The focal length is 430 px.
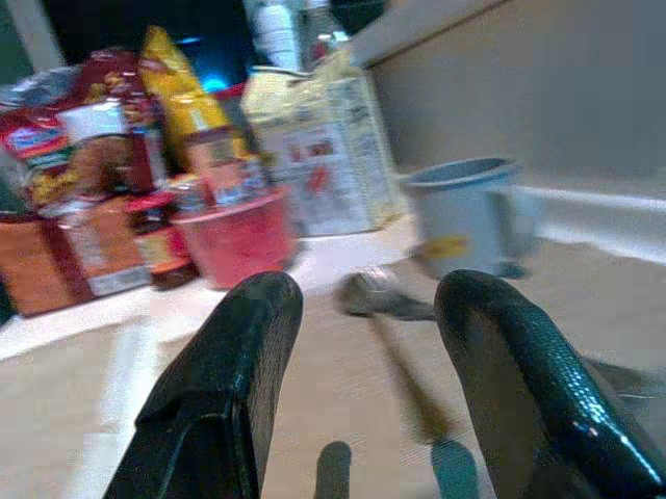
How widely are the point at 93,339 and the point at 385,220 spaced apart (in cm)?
33.2

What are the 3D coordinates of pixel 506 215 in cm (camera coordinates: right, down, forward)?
(12.1, -2.2, 29.0)

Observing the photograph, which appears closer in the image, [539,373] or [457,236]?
[539,373]

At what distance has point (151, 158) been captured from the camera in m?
0.496

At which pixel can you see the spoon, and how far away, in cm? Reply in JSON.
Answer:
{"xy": [375, 296], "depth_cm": 30.6}

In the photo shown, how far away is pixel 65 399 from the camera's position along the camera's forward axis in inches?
11.34

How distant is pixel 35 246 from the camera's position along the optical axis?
0.480 m

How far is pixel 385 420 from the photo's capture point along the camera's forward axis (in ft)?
0.641

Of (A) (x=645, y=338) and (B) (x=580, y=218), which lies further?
(B) (x=580, y=218)

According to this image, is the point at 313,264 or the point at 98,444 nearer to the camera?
the point at 98,444

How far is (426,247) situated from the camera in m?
0.325

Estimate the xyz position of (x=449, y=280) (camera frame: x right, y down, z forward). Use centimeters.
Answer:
(2.8, 0.8, 10.0)

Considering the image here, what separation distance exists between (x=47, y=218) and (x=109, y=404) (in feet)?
1.013

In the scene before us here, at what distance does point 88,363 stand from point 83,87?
0.326 metres

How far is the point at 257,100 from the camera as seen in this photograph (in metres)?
0.516

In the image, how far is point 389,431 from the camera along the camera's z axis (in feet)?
0.619

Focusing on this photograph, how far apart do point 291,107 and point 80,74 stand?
0.809 ft

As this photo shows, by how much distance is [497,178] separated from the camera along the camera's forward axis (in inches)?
11.29
